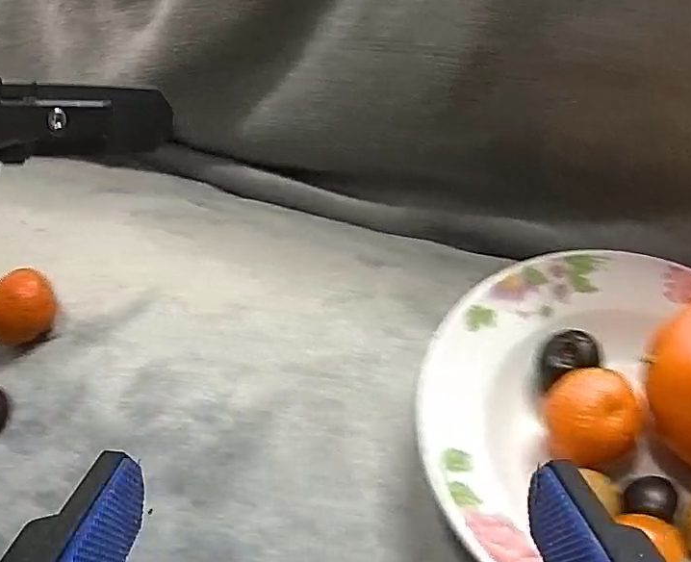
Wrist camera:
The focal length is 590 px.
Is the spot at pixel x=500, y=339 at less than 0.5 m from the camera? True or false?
True.
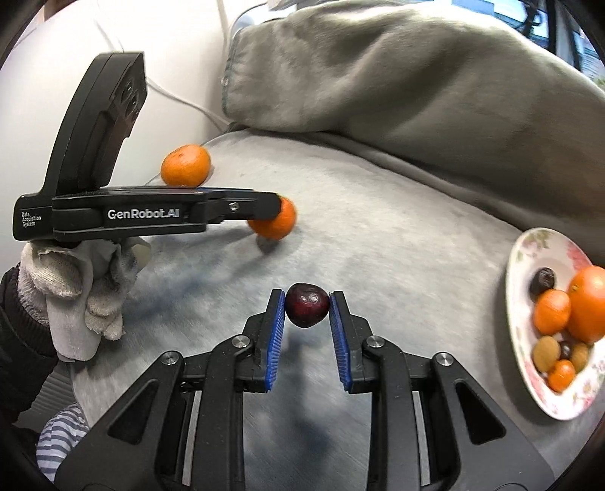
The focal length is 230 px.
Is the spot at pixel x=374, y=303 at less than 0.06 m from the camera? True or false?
False.
